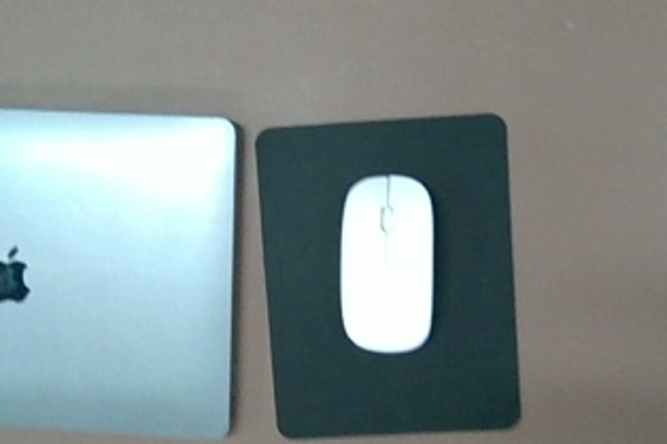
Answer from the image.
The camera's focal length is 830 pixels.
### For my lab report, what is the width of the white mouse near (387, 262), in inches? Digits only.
2.3

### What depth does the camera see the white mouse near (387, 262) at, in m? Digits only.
0.526

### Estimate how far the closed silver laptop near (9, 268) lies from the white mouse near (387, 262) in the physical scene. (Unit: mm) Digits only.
254

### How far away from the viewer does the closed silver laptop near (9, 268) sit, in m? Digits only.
0.547

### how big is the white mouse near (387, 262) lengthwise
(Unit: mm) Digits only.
116

